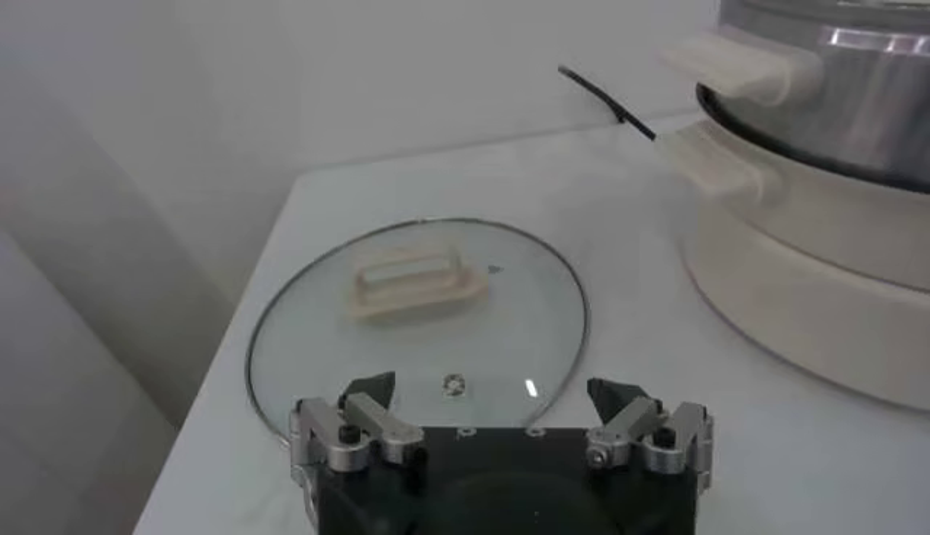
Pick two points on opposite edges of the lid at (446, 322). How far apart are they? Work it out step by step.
Real size ≈ 28.1 cm
Edges: (254, 331), (588, 317)
Apparent size = √((588 − 254)² + (331 − 317)²) = 334 px
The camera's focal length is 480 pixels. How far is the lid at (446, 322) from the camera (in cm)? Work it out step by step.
Depth = focal length × real size ÷ apparent size = 480 × 28.1 ÷ 334 = 40.4 cm
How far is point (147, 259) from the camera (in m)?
0.704
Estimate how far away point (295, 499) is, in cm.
29.4
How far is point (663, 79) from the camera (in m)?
0.628
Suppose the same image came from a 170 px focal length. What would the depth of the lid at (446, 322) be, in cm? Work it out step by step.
Depth = focal length × real size ÷ apparent size = 170 × 28.1 ÷ 334 = 14.3 cm
